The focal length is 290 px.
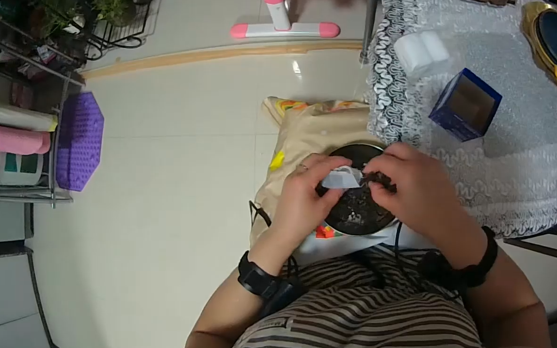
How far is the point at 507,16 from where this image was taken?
15.32 inches

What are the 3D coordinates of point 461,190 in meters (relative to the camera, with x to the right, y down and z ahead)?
(0.287, 0.032, 0.394)

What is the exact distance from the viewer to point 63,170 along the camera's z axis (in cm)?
118.0

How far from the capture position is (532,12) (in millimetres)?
354

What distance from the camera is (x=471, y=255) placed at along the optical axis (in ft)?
0.847

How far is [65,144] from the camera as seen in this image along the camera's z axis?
123.7cm

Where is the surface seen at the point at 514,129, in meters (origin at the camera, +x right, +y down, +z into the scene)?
(0.412, -0.072, 0.384)

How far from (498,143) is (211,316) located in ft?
1.759

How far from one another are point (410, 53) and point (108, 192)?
1323mm

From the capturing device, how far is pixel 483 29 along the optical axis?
0.400 m

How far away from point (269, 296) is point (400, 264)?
21.6cm

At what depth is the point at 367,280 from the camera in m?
0.406

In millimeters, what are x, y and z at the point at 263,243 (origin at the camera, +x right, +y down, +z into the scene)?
(-22, 93, 381)

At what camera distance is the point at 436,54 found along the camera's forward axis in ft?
1.246

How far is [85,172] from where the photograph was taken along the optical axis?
1.202 meters

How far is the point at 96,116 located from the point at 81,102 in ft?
0.521

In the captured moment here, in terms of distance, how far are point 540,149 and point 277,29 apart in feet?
2.908
